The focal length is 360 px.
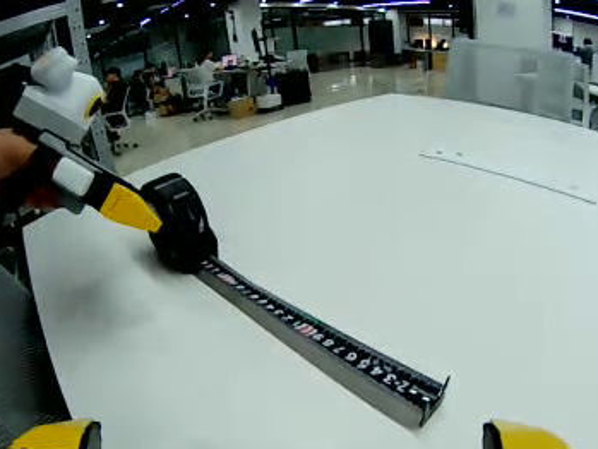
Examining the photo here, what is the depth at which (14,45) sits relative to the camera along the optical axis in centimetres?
90.1

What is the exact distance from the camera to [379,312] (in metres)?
0.26

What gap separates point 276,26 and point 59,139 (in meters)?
6.46

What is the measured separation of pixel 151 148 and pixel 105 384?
4041 millimetres

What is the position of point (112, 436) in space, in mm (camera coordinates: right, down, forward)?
(-118, 133, 179)

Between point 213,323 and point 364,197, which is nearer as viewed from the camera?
point 213,323

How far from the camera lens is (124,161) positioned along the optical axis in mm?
3523

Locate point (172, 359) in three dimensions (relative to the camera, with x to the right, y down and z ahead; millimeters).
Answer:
(-92, 97, 240)

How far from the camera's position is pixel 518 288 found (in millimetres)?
266

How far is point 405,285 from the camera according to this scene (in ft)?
0.95

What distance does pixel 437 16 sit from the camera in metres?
5.43

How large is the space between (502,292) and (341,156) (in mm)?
388

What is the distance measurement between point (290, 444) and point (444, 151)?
0.55 metres

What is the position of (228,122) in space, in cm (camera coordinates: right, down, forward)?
(-86.3, -128.6, 436.5)

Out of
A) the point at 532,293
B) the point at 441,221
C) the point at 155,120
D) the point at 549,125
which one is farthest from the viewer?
the point at 155,120

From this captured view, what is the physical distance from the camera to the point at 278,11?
18.484 ft

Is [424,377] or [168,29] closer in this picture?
[424,377]

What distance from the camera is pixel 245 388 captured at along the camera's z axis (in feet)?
0.70

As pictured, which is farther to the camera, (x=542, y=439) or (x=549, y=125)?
(x=549, y=125)

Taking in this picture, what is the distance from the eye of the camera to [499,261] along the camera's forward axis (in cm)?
30.2

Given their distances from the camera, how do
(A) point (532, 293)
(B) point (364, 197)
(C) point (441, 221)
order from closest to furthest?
(A) point (532, 293)
(C) point (441, 221)
(B) point (364, 197)

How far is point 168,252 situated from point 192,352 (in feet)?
0.43

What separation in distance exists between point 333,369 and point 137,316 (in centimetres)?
17.8
